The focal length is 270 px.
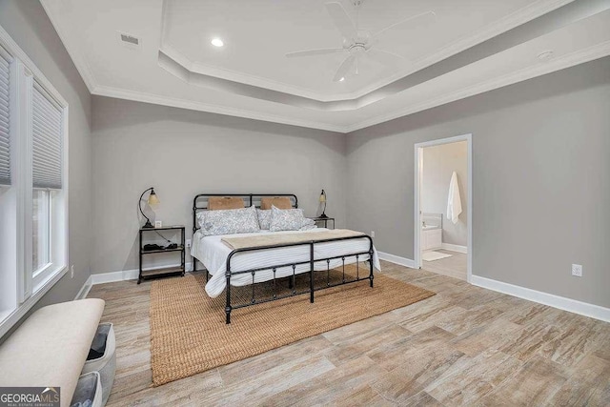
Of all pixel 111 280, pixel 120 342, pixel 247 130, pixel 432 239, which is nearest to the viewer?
pixel 120 342

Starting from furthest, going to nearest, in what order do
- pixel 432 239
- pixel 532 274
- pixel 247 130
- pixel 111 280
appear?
pixel 432 239
pixel 247 130
pixel 111 280
pixel 532 274

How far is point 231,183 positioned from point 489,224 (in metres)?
4.07

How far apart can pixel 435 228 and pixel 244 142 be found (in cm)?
475

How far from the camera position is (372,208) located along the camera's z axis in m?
5.51

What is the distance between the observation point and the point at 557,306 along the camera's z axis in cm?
304

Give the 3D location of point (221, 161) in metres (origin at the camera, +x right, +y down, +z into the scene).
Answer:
(-1.47, -0.74, 4.70)

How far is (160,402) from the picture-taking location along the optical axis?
1.66 m

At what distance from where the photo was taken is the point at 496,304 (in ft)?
10.3

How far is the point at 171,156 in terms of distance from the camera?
4289 mm

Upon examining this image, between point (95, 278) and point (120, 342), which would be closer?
point (120, 342)

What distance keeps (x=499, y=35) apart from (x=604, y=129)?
1427mm

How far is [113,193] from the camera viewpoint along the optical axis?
12.9ft

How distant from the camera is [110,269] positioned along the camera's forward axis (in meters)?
3.90

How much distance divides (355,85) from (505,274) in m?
3.46

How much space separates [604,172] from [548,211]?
1.97 ft

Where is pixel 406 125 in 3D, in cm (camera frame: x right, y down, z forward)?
(181, -139, 475)

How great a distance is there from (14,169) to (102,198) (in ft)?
8.30

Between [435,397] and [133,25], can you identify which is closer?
[435,397]

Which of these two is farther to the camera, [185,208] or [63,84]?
[185,208]

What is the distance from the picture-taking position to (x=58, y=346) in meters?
1.36

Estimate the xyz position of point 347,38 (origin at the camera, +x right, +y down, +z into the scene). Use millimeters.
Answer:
(377, -1465, 2369)

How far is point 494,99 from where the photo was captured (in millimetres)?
3559
